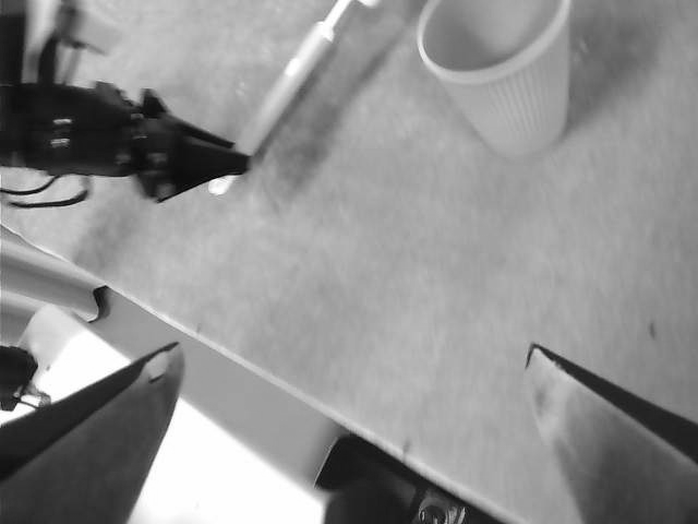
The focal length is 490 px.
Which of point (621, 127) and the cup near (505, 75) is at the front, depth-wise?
The cup near (505, 75).
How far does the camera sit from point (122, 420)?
I'd say 8.3 cm.
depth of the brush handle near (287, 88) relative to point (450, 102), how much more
Roughly 7.5 cm farther from the camera.
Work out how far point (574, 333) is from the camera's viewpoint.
The depth is 29.5 cm.
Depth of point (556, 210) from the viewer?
Approximately 32.4 cm.
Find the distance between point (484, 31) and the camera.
I'd estimate 31.9 cm.
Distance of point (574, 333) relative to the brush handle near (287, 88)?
It comes to 33.2 cm.
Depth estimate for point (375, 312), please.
It's about 36.0 cm away.
